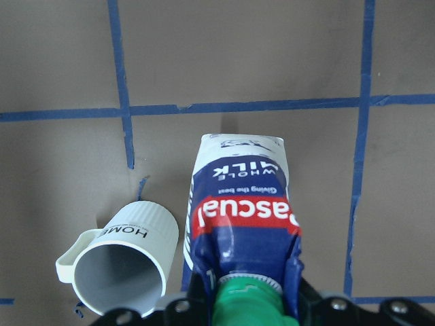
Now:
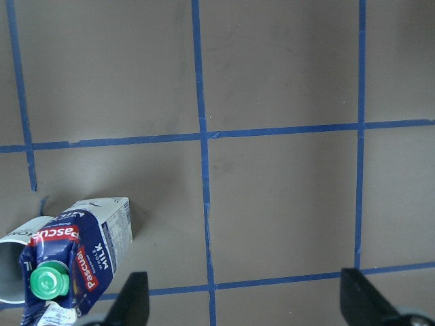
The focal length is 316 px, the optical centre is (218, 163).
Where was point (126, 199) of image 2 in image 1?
hidden
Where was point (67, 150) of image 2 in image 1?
[174, 116]
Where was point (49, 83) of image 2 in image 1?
[154, 22]
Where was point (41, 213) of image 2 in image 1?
[139, 197]
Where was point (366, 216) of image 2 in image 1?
out of view
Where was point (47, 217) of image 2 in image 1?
[148, 203]
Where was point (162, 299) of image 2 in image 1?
hidden
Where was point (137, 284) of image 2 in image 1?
on the gripper
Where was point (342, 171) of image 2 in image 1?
out of view
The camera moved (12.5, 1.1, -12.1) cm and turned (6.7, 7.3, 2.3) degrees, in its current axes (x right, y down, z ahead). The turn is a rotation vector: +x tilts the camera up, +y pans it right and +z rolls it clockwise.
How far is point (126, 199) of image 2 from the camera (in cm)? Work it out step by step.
Match in image 1: hidden, so can't triangulate
Estimated depth ≈ 46.1 cm
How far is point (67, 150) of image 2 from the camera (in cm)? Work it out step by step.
Match in image 1: (174, 116)
Lens distortion: small
With the camera's turn undone = (174, 116) rotated by (-6.7, -7.3, -2.3) degrees = (131, 155)
Parallax in x = 131 − 67 = 64 px
Pixels from centre = 131 − 218 = -87 px
Depth = (focal length × move right − pixels from centre × move ahead) / parallax = (316 × 12.5 − (-87) × (-12.1)) / 64 = (3950 − 1052.7) / 64 = 2897.3 / 64 = 45.3 cm
